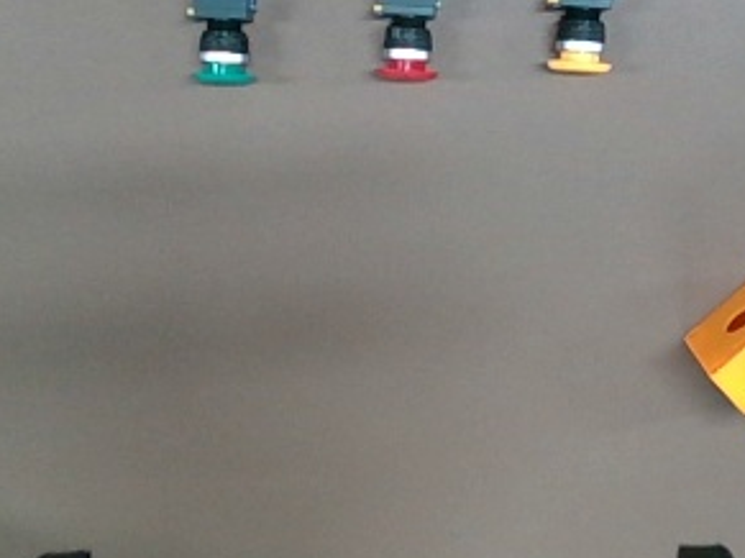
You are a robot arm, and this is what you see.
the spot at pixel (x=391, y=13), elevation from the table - 0.9 inches.
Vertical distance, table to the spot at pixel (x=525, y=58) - 0.0 inches.
